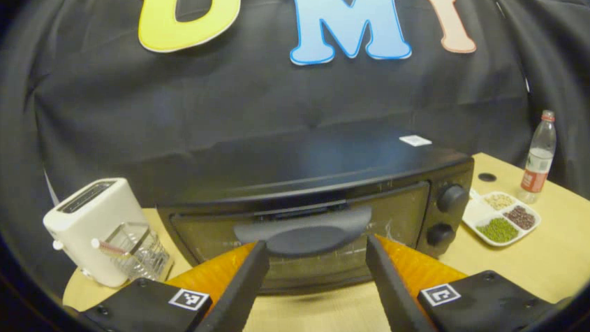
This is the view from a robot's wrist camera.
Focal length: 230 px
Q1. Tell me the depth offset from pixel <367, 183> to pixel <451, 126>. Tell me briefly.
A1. Roughly 385 millimeters.

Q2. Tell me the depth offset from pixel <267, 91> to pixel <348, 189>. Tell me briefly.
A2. Roughly -305 millimeters.

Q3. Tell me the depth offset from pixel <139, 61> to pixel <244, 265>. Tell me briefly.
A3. Roughly -304 millimeters.

